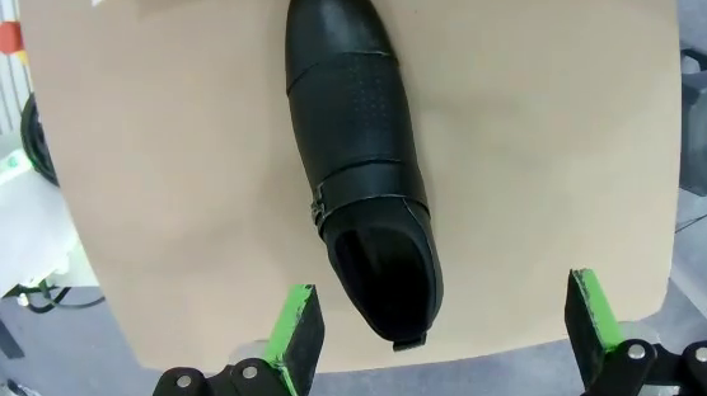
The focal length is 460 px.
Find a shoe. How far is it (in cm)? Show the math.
Position in the image: (346, 88)
Edge pixels: (305, 168), (414, 147)
Size in the image = √((414 - 305)² + (168 - 147)²) = 111 px
Actual size ≈ 7.5 cm
Distance = focal length · actual size / size in the image = 460 · 7.5 / 111 = 31.1 cm
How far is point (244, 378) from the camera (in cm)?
9.4
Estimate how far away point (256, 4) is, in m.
0.330
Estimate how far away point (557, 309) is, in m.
0.410
